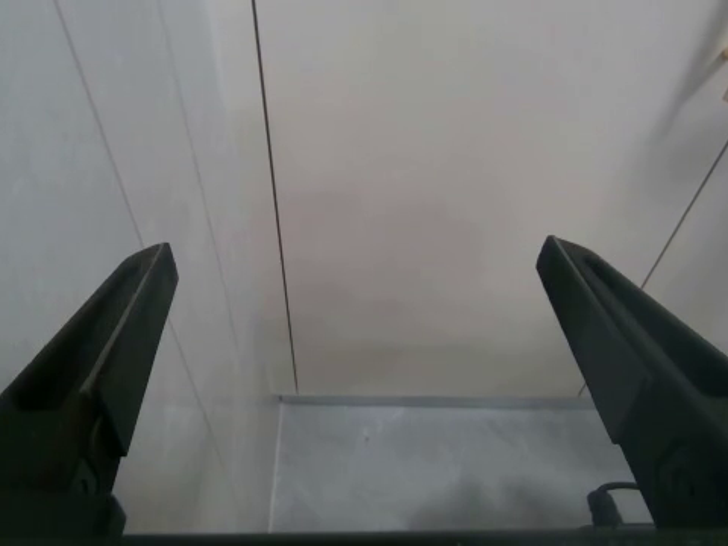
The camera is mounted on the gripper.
Question: Q: distance between the spot at pixel (320, 140) and the spot at pixel (155, 184)? I need it in inches. Leave out the unit.
Answer: 7.4

Question: Find the depth of the spot at pixel (34, 208). I need it in inches. Leave out the unit.
Answer: 5.6

Question: distance the spot at pixel (34, 208) and the spot at pixel (513, 323)
I need it in inches. Leave out the unit.
Answer: 20.9

Question: Pick the nearer of the spot at pixel (320, 140) and the spot at pixel (513, 323).
Answer: spot at pixel (320, 140)

Question: The spot at pixel (155, 184): how much farther than the spot at pixel (125, 50)? I need it in inches. Leave out the unit.
Answer: 1.3

Question: Quick one: the spot at pixel (581, 35) or the spot at pixel (11, 284), which is farther out from the camera?
Answer: spot at pixel (581, 35)

Question: how far apart the spot at pixel (581, 35) and the spot at pixel (11, 284)
I need it in inches. Leave out the unit.
Answer: 15.1

